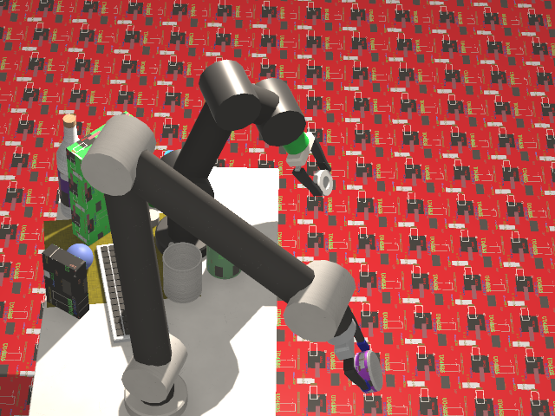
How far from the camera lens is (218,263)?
3.948 m

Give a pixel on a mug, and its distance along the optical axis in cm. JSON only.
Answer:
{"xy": [182, 272], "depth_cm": 386.0}

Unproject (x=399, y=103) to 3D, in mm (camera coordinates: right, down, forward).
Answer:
(400, -343, 5519)

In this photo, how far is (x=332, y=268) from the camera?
3202mm

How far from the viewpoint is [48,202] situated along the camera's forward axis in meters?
5.155

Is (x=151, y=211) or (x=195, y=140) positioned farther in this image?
(x=151, y=211)

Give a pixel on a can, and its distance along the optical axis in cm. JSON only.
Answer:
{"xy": [369, 369], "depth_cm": 336.6}

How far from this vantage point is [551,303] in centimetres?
492.7

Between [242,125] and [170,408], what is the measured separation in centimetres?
65.2

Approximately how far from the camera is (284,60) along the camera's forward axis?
18.549ft

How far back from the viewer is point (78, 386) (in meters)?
3.757

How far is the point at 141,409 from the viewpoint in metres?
3.673

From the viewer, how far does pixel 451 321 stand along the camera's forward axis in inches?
191.67

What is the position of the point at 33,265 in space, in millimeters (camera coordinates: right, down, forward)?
(-721, 170, 4971)

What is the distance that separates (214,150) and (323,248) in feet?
4.196

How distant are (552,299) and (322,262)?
1877 millimetres

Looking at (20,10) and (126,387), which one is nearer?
(126,387)

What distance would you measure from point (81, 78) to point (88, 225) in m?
1.633

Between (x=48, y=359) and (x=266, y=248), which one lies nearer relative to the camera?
(x=266, y=248)
